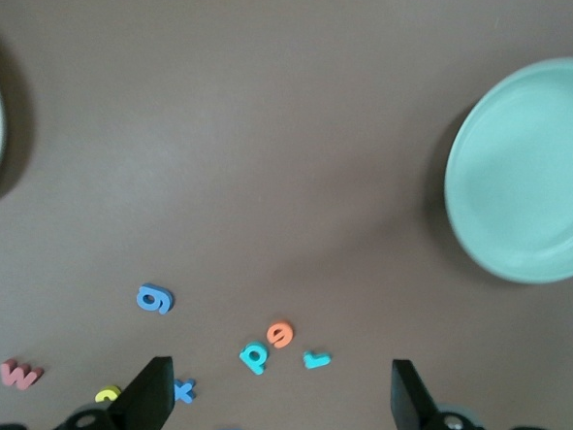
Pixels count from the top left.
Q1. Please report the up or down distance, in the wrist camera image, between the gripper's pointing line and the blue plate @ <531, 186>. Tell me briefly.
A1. Around 8.0 cm up, I think.

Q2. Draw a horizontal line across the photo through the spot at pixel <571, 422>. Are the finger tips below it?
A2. No.

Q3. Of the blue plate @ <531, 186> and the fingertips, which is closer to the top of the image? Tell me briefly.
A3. The blue plate @ <531, 186> is nearer the top of the image than the fingertips.

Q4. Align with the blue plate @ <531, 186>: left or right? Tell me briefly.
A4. For the blue plate @ <531, 186>, it's right.

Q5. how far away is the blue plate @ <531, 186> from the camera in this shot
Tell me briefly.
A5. About 36.1 cm.

